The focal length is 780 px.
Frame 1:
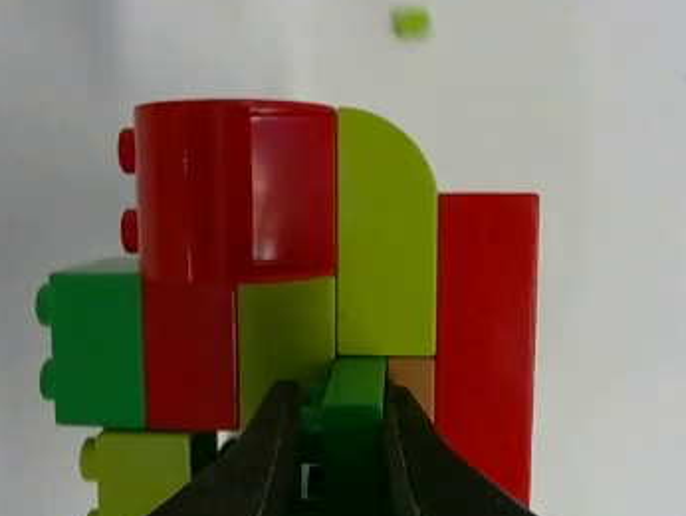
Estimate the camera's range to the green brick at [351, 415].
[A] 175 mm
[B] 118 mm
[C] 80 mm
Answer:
B
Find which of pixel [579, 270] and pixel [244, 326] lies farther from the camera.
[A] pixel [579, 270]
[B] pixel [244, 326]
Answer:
A
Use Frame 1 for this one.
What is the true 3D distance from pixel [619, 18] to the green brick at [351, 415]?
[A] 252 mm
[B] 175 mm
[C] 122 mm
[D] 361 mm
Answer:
D
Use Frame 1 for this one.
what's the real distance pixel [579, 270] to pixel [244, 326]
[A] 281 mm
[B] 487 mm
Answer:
A
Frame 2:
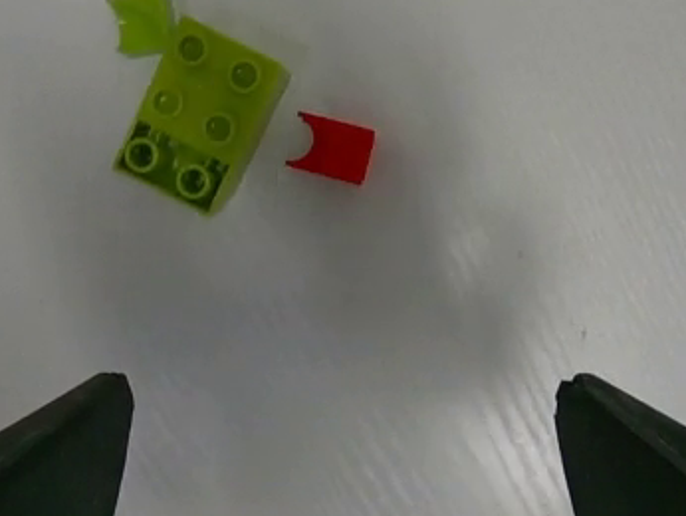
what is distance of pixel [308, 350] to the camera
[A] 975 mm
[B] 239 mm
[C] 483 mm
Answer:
B
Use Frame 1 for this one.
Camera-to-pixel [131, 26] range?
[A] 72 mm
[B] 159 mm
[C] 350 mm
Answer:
C
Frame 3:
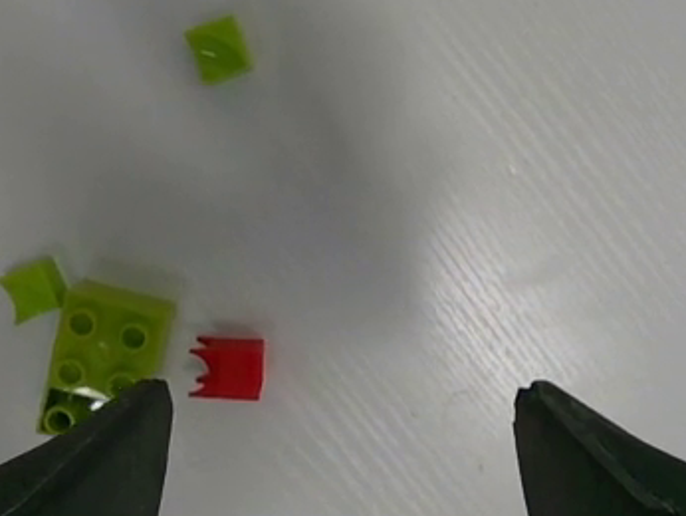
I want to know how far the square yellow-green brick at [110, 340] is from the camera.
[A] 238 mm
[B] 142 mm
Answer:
A
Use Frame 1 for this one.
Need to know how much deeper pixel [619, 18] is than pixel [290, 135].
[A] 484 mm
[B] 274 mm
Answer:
B
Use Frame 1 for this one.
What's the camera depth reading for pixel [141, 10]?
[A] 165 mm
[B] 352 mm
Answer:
B
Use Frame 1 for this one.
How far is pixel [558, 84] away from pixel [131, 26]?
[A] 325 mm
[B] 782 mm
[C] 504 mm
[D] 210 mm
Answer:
D
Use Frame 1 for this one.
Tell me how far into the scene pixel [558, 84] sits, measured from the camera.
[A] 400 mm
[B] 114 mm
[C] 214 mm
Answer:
A
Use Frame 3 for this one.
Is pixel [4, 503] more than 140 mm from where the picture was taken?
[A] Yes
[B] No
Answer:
B
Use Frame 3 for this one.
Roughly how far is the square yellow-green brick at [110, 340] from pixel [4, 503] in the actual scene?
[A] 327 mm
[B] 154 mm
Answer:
B
